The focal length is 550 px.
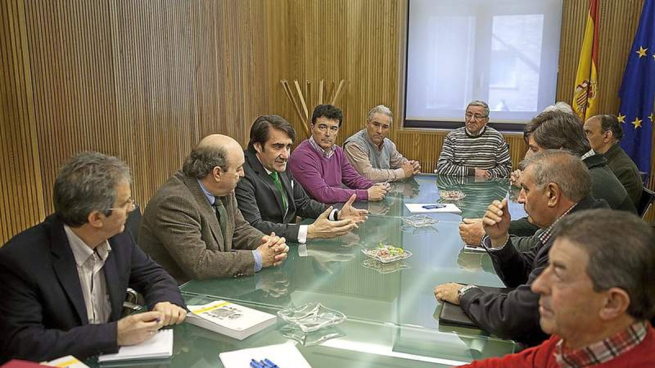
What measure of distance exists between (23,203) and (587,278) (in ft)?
10.6

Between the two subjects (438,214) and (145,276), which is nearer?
(145,276)

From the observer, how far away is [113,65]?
408cm

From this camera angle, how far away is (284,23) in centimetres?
672

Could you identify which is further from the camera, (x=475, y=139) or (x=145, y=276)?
(x=475, y=139)

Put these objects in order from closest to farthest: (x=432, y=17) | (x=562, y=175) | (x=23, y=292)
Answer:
(x=23, y=292) → (x=562, y=175) → (x=432, y=17)

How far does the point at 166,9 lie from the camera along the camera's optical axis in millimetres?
4691

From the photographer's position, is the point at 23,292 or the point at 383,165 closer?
the point at 23,292

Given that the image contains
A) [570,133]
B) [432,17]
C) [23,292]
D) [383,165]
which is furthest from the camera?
[432,17]

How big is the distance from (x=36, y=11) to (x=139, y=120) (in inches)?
47.0

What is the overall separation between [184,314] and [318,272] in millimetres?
756

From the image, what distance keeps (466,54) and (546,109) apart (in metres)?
2.41

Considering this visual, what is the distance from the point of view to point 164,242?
8.13ft

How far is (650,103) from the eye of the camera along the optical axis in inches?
220

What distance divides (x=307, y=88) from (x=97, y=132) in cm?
314

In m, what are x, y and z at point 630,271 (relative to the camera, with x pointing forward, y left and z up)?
(1.13, -0.62, -0.18)

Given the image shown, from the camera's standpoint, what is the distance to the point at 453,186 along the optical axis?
4.66 meters

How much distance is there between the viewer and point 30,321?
169 centimetres

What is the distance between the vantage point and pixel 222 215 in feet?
8.97

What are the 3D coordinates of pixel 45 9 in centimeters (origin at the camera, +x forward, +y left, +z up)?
(346, 178, 110)

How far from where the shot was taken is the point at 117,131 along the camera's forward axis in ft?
13.6

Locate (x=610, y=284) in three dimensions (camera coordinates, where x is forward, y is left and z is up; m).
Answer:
(1.14, -0.59, -0.21)

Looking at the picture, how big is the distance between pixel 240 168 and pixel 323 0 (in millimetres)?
4469
